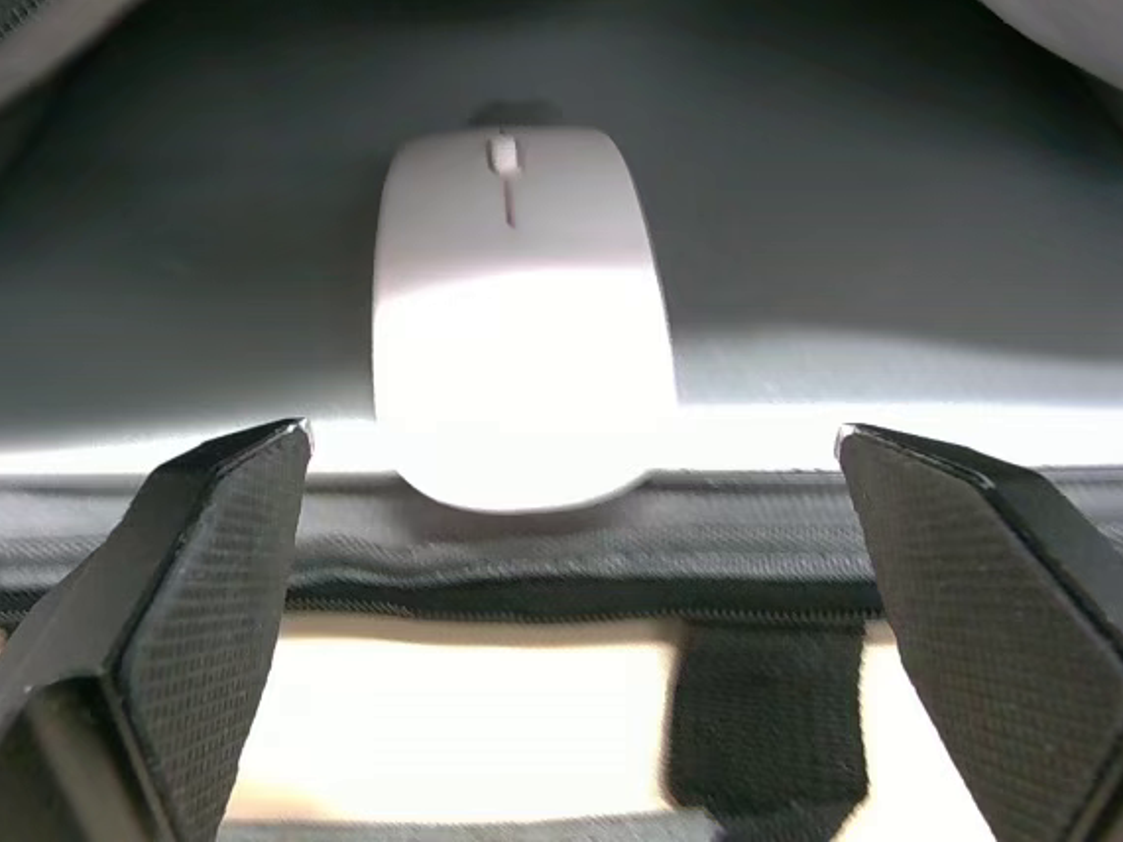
The estimated width of the mouse is 0.05 m.
